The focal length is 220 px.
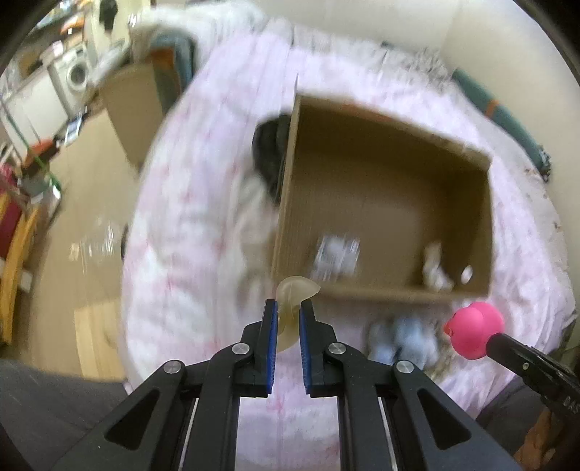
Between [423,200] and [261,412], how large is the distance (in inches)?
14.02

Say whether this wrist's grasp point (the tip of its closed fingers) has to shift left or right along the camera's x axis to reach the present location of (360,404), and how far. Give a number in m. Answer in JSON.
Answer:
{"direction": "right", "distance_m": 0.021}

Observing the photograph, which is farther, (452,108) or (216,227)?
(452,108)

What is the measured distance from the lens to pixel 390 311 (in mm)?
250

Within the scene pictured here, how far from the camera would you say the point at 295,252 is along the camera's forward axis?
0.895 ft

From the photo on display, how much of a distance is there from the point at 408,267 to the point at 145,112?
0.873 m

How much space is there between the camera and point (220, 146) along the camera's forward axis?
334 mm

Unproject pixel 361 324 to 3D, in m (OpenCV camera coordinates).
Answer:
(0.087, 0.092, 0.242)

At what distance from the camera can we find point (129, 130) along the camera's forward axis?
24.71 inches

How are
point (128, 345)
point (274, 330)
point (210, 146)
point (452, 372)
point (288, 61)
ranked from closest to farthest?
point (274, 330) < point (128, 345) < point (452, 372) < point (210, 146) < point (288, 61)

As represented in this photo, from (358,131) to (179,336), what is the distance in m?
0.306

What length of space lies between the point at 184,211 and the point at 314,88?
50.3 centimetres

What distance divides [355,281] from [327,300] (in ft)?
0.159

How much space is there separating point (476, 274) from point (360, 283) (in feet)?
0.570

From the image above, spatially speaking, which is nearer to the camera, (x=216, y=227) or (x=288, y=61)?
(x=216, y=227)

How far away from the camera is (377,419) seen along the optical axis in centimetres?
4.3

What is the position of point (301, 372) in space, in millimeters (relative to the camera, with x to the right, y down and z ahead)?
(15, 136, 213)

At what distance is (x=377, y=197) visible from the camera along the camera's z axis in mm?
292

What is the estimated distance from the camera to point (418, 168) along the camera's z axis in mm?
274

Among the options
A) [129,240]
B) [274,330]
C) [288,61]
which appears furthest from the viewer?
[288,61]

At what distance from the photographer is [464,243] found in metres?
0.255

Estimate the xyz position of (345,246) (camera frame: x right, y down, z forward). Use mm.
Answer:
(72, 0, 275)

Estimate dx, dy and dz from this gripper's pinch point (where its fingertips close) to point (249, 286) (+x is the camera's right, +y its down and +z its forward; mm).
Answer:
(-42, 10, 112)

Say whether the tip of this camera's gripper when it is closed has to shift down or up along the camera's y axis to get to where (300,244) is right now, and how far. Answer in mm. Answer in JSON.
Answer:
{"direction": "up", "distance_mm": 37}

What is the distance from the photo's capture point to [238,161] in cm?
33.1

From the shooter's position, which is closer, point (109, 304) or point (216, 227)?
point (216, 227)

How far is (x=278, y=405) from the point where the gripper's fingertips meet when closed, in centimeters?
13.6
